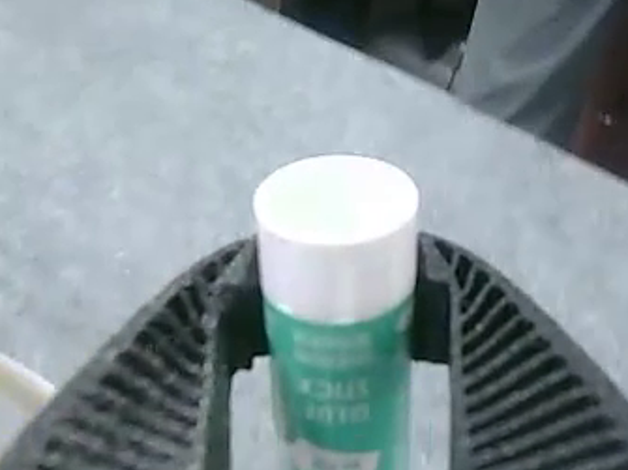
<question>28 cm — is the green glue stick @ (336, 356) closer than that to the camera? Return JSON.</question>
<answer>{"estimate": true}</answer>
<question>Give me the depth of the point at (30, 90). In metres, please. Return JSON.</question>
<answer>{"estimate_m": 0.565}</answer>
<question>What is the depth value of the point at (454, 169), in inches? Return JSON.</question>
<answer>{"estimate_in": 20.5}</answer>
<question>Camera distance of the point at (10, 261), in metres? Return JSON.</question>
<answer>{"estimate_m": 0.461}</answer>
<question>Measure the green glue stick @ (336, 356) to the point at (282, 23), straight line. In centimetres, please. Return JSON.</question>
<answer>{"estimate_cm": 54.4}</answer>
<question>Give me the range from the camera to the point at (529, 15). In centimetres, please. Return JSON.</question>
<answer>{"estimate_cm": 80.4}</answer>
